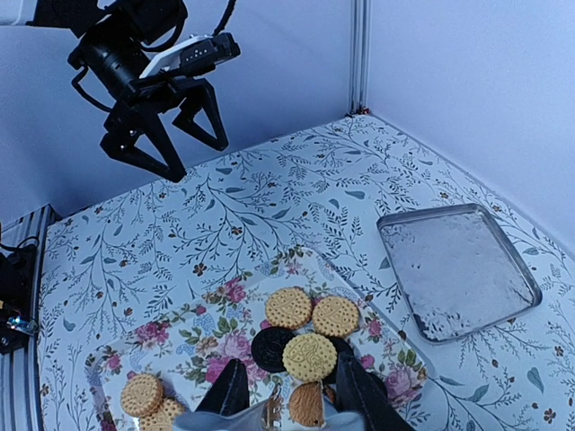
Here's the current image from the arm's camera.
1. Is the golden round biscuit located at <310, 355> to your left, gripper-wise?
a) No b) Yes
a)
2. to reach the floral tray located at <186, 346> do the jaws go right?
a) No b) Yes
a)
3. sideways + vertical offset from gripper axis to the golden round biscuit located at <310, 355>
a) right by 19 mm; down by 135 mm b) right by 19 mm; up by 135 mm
a)
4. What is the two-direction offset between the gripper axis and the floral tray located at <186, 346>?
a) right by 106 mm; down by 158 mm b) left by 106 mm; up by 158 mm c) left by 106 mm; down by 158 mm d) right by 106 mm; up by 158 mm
c)
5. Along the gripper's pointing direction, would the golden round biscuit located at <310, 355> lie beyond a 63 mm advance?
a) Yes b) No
a)
